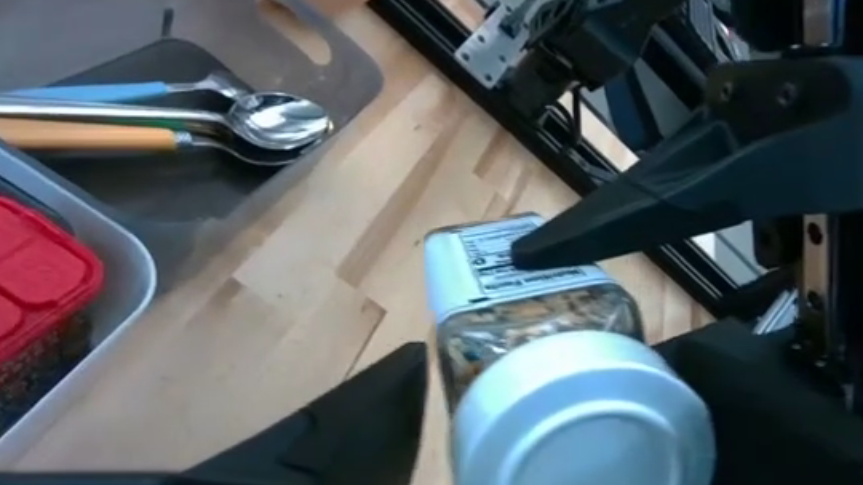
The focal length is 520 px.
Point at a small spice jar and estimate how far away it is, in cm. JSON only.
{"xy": [584, 432], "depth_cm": 8.1}
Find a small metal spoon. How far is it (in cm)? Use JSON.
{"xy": [274, 120], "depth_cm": 33.0}
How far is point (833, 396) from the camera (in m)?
0.139
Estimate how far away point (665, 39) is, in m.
0.898
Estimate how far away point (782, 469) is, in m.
0.071
